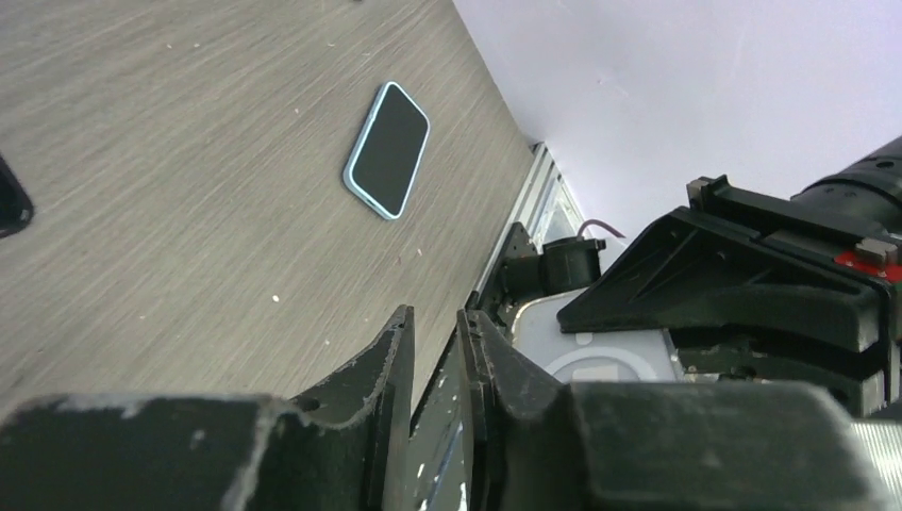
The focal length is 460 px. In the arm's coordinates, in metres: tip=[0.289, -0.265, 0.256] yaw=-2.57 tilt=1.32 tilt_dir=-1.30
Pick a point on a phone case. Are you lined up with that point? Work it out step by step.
Phone case: pixel (355, 188)
Spot straight below the gripper: (159, 357)
Offset right in the image ≈ 0.141 m
Offset up in the image ≈ 0.172 m
Image right, in the arm's axes = (cos(yaw), sin(yaw)) = (cos(-2.57), sin(-2.57)) = (-0.841, -0.541)
Image up, in the arm's axes = (-sin(yaw), cos(yaw)) = (0.541, -0.841)
Move = offset right * image right + offset up * image up = 0.141 * (-0.841, -0.541) + 0.172 * (0.541, -0.841) = (-0.026, -0.221) m
Goal = tip + move = (0.289, -0.265) + (-0.026, -0.221) = (0.263, -0.486) m
Distance to move = sqrt((-0.026)^2 + (-0.221)^2) = 0.223 m
Lined up (within 0.02 m)? 0.223 >= 0.02, so no
